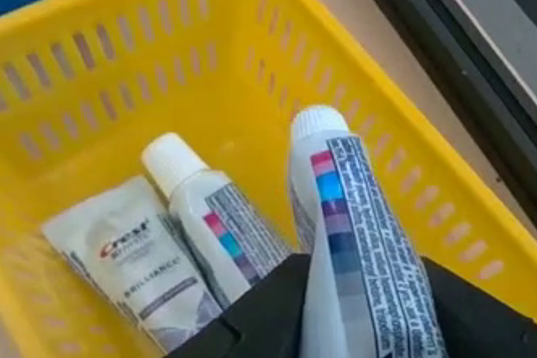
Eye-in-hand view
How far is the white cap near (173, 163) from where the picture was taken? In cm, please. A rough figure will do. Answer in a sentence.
I'd say 17 cm.
